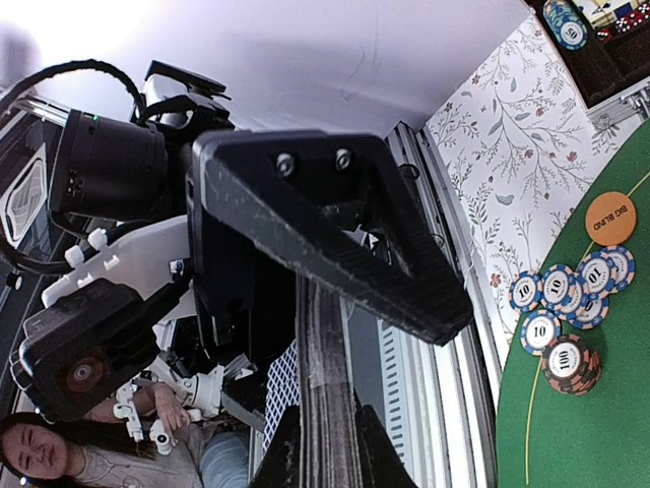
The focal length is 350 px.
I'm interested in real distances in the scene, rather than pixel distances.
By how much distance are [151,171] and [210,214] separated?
80mm

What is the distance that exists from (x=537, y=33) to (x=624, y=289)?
360 millimetres

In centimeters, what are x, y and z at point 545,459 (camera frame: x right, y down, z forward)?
(17.3, 17.1, 19.8)

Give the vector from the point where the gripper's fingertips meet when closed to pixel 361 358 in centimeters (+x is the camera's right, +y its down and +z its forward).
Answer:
(4.6, 10.8, 36.7)

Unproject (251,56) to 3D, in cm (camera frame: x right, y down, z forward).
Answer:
(-12.7, -31.1, 51.5)

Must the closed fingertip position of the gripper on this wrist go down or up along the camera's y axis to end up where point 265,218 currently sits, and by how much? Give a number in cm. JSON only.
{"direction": "up", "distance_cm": 5.8}

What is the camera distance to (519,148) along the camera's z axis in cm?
34.2

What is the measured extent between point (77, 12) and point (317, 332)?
675mm

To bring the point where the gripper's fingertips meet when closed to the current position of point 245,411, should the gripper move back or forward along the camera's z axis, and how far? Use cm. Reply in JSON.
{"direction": "forward", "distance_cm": 4.9}

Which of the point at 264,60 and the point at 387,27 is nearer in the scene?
the point at 387,27

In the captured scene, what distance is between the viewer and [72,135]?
0.436 ft

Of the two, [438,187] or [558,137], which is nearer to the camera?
[558,137]

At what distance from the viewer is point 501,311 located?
0.300 m

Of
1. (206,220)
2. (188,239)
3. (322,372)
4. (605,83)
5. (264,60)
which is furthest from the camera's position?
(264,60)

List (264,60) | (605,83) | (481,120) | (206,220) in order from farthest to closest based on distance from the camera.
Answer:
(264,60), (481,120), (605,83), (206,220)

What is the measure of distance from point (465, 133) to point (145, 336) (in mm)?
453

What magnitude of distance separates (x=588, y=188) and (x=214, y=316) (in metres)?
0.315

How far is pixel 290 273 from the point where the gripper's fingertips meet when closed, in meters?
0.067

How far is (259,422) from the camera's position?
139 millimetres

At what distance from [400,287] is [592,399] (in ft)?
0.786

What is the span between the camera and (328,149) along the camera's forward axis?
4.24 inches

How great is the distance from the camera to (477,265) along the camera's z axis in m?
0.348

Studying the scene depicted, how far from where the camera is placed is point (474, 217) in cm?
37.6

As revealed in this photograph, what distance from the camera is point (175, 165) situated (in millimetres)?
180

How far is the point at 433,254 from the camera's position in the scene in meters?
0.090

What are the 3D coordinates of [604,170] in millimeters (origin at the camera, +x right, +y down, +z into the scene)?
(248, -64, 236)

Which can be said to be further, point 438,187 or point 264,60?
point 264,60
